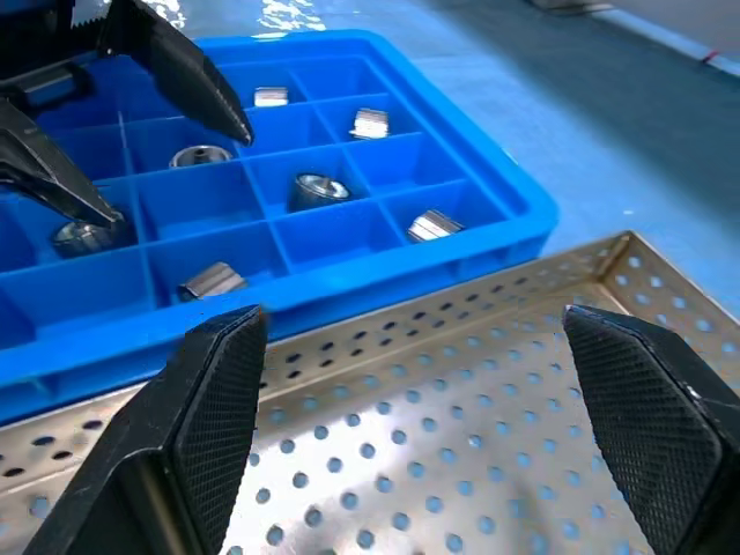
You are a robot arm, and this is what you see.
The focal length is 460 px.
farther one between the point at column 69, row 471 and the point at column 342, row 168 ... the point at column 342, row 168
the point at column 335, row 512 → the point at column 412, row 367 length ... 72 millimeters
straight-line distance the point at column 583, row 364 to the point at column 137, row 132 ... 249 millimeters
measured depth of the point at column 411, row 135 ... 276 millimeters
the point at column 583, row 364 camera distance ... 95 millimeters
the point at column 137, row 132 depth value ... 247 millimeters
